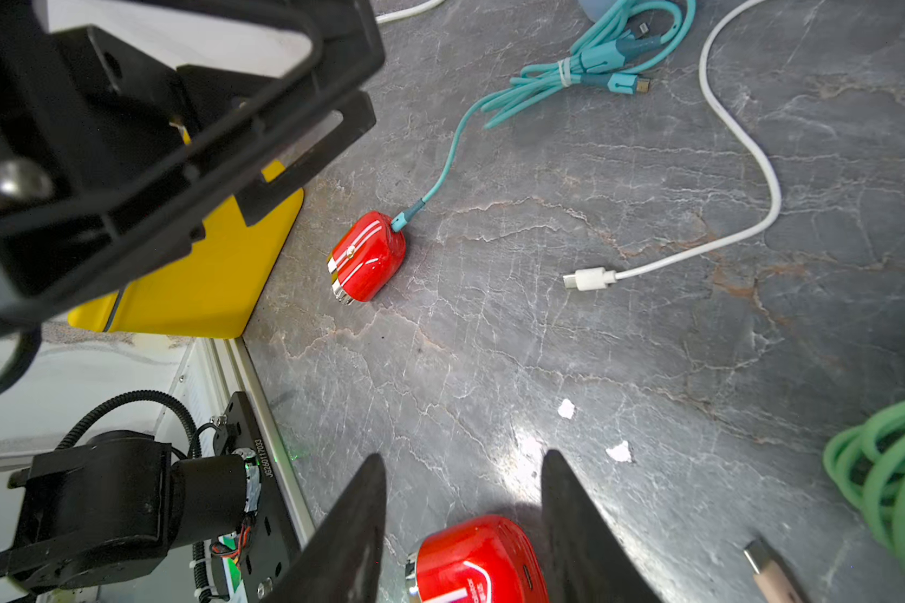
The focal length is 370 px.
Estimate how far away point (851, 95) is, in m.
0.143
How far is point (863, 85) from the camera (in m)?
0.141
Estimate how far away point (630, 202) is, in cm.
18.9
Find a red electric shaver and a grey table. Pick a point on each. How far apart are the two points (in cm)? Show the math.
Red electric shaver: at (368, 257), depth ≈ 27.6 cm
Grey table: at (660, 347), depth ≈ 16.5 cm
Gap across the image ≈ 16.4 cm
Depth gap = 27.6 - 16.5 = 11.1 cm
Straight-line distance = √(gap across the image² + depth gap²) = √(16.4² + 11.1²) = 19.8 cm
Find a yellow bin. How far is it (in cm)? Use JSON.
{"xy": [198, 285], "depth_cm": 40.2}
